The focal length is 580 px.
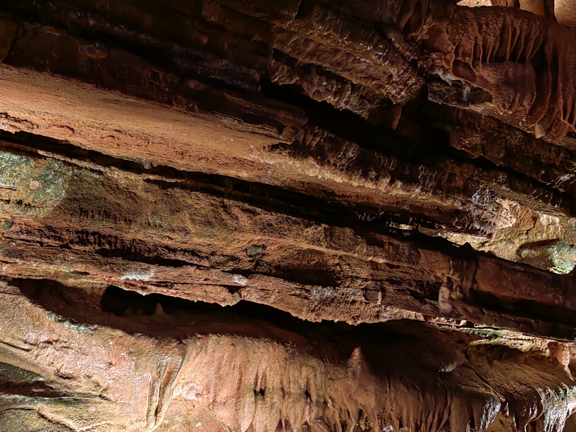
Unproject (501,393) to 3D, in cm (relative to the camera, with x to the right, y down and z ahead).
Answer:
(189, 158, 522)

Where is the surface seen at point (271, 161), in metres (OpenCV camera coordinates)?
(-0.10, -0.30, 3.26)

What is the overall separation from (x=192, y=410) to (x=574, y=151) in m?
3.43

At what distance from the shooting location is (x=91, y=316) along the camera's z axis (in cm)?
375

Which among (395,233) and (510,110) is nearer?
(510,110)

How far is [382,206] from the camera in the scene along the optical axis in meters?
4.35

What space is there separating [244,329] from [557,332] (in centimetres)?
250

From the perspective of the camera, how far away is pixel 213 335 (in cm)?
391

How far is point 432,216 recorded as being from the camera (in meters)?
4.60

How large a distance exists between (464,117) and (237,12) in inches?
79.1

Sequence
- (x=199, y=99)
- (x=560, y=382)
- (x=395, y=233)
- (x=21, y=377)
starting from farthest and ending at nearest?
(x=560, y=382) > (x=395, y=233) > (x=21, y=377) > (x=199, y=99)

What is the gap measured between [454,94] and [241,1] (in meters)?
1.52

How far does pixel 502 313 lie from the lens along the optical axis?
4.46 meters

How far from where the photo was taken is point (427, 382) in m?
4.68

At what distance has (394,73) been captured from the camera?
9.98ft

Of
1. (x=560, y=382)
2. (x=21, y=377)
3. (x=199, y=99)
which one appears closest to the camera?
(x=199, y=99)

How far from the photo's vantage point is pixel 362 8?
2.76 m

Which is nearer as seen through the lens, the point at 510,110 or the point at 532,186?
the point at 510,110

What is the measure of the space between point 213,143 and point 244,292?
1.41m

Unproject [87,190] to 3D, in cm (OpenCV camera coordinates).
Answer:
(-114, -14, 327)

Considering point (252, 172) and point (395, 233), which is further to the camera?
point (395, 233)

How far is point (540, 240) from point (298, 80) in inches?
162

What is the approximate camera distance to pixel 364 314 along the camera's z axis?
14.7ft
